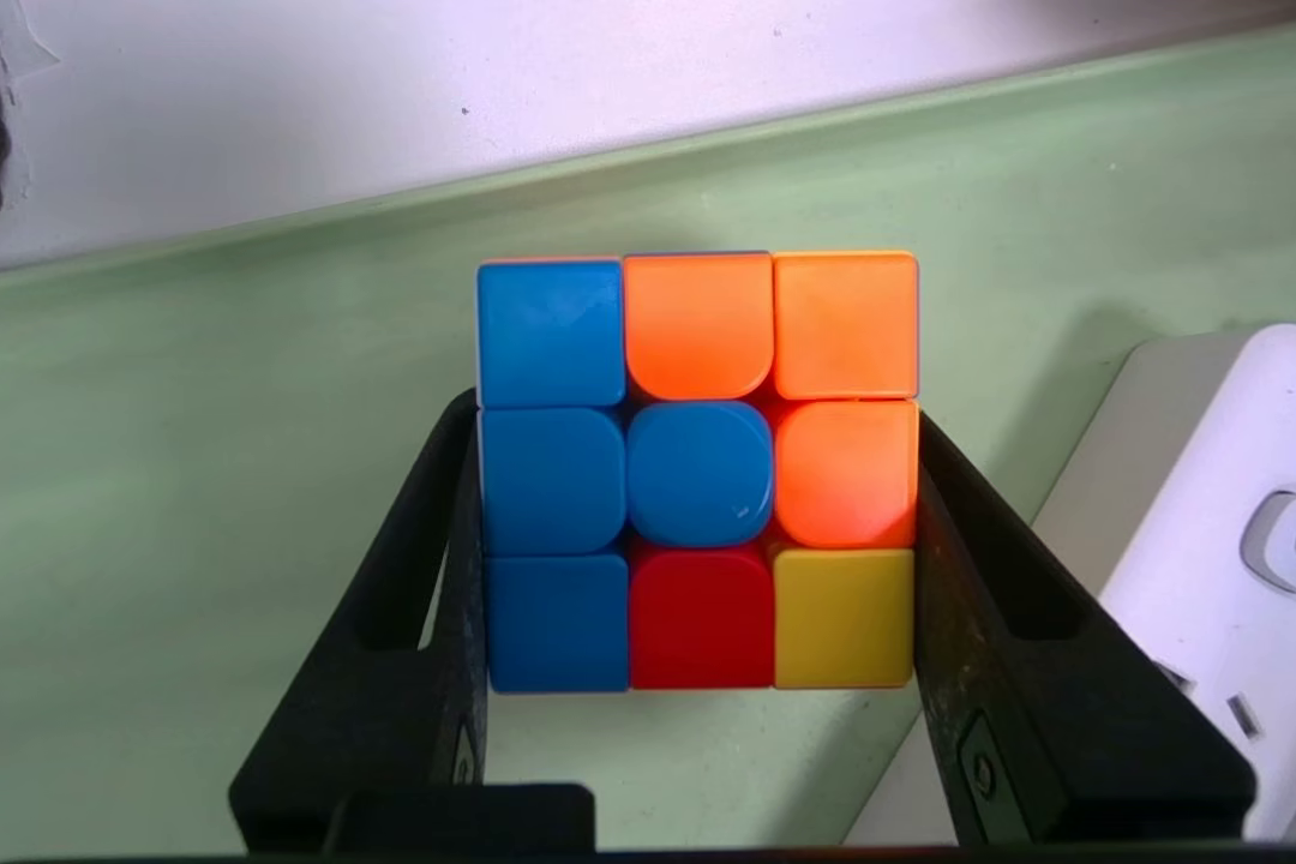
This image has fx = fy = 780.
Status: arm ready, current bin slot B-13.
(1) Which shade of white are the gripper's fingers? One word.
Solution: Black
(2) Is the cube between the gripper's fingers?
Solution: Yes, it is.
(3) Tell me how wide the puzzle cube at (x=699, y=469) is. In inches, please.
Solution: about 2.5 inches
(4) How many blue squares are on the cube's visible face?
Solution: There are four blue squares.
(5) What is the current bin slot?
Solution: Slot B-13
